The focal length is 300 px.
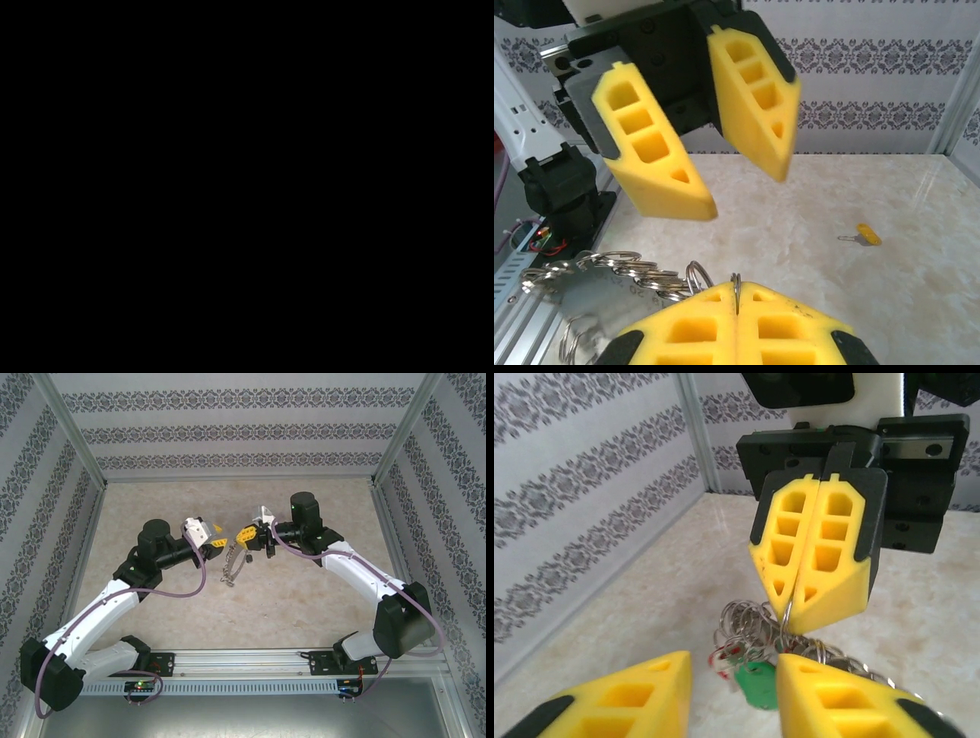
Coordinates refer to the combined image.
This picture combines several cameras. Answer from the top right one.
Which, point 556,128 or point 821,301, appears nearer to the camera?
point 821,301

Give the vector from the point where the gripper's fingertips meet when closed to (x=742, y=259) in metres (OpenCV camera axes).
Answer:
(0.008, 0.076, 0.356)

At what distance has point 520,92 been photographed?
0.376 meters

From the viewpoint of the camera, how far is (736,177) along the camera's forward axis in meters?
0.623

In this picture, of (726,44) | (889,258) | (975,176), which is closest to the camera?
(726,44)

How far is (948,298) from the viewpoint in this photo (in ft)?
1.301

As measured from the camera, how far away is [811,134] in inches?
29.07

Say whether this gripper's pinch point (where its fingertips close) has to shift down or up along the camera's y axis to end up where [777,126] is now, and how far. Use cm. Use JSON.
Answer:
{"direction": "up", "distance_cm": 5.7}

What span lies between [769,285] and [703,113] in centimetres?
31.0

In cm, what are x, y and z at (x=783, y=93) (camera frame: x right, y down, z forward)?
(1.8, -3.5, 11.5)

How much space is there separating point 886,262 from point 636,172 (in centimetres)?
44.8

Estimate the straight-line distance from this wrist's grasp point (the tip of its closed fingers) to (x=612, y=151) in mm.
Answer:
63

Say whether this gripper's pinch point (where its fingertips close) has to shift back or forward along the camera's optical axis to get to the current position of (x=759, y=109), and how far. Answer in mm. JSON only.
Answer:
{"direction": "forward", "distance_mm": 19}

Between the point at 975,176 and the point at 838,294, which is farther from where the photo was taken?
the point at 975,176

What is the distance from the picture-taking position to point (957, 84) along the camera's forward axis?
0.660 m

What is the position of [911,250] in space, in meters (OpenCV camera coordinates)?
(0.272, 0.101, 0.463)

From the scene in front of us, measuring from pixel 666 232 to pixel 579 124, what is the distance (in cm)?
37.4

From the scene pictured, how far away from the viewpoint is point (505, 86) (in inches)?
14.28

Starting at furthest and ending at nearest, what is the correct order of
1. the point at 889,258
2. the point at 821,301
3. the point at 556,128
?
the point at 556,128, the point at 889,258, the point at 821,301

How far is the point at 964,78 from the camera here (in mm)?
647

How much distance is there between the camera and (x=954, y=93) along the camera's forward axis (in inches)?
26.47

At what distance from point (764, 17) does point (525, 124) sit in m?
0.464

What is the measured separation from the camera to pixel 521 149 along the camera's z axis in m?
0.371

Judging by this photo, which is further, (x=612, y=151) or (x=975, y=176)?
(x=975, y=176)

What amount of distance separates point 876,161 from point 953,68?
255mm

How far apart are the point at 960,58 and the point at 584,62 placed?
77.5 cm

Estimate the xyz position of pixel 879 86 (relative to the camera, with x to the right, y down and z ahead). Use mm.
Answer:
(320, -222, 668)
